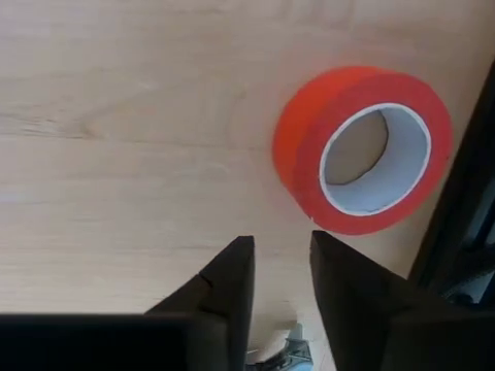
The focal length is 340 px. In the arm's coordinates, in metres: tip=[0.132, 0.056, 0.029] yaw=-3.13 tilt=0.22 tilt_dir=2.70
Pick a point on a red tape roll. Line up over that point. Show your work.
Red tape roll: pixel (354, 207)
Where the gripper would land: (253, 189)
Offset right in the picture: about 0.039 m
Offset up in the picture: about -0.004 m
Picture right, in the arm's axes = (cos(yaw), sin(yaw)) = (cos(-3.13), sin(-3.13)) = (-1.000, -0.012)
Picture up, in the arm's axes = (-sin(yaw), cos(yaw)) = (0.012, -1.000)
Move = offset right * picture right + offset up * picture up = 0.039 * (-1.000, -0.012) + (-0.004) * (0.012, -1.000) = (-0.039, 0.004) m
Target = tip + move = (0.132, 0.056) + (-0.039, 0.004) = (0.093, 0.060) m
Distance to move = sqrt((-0.039)^2 + 0.004^2) = 0.039 m
Lined up to begin with (within 0.02 m)? 0.039 >= 0.02, so no
